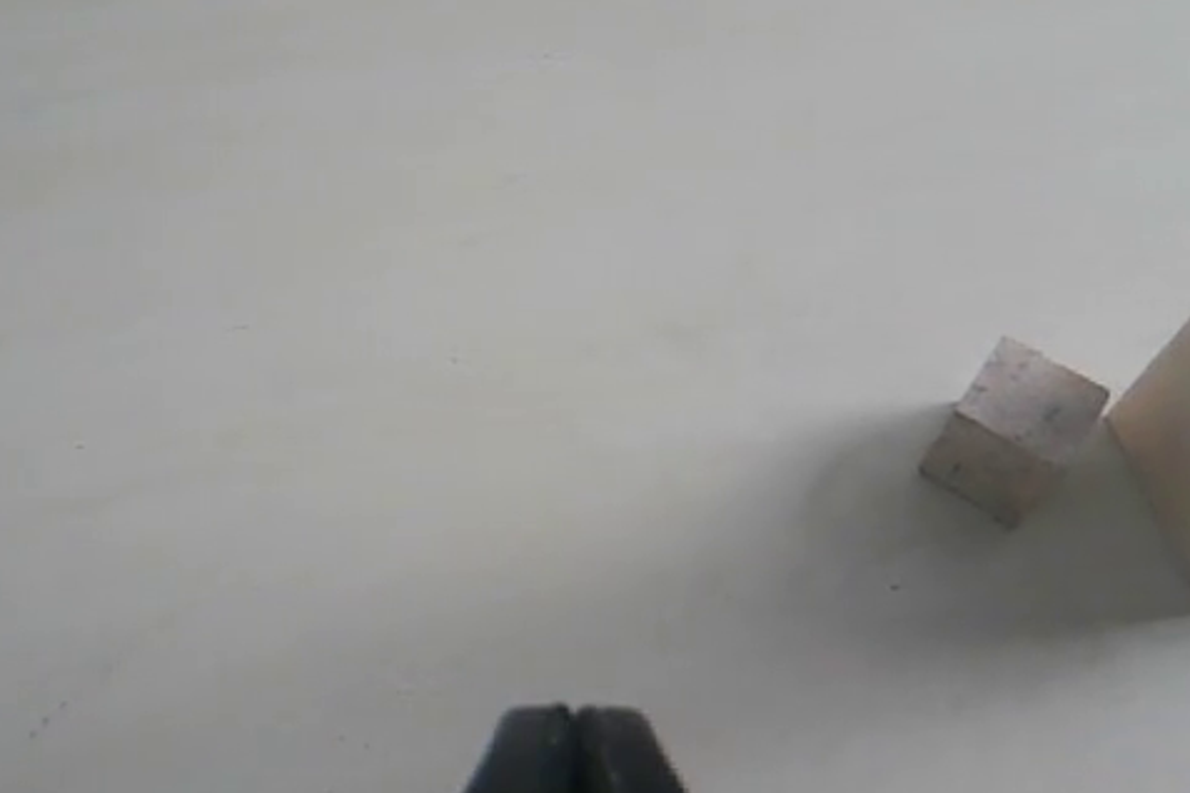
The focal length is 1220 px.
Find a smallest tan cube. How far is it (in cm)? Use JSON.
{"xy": [1029, 410], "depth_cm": 40.0}
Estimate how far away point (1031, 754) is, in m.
0.39
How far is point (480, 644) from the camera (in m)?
0.39
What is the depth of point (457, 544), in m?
0.41
